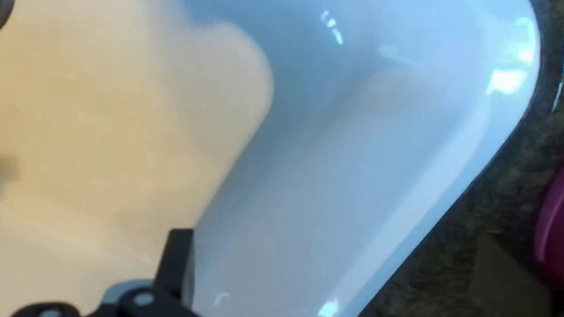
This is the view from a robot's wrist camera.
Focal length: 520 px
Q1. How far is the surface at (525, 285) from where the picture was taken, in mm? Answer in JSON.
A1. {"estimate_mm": 136}

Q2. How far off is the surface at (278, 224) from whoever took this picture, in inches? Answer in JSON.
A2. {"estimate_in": 19.2}

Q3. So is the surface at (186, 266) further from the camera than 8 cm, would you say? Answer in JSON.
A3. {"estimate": true}

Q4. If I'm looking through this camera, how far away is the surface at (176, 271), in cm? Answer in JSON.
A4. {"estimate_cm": 12.6}

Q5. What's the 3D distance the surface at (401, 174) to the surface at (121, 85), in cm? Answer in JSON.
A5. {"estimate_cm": 25.8}

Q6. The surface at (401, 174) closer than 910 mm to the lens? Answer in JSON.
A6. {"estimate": true}

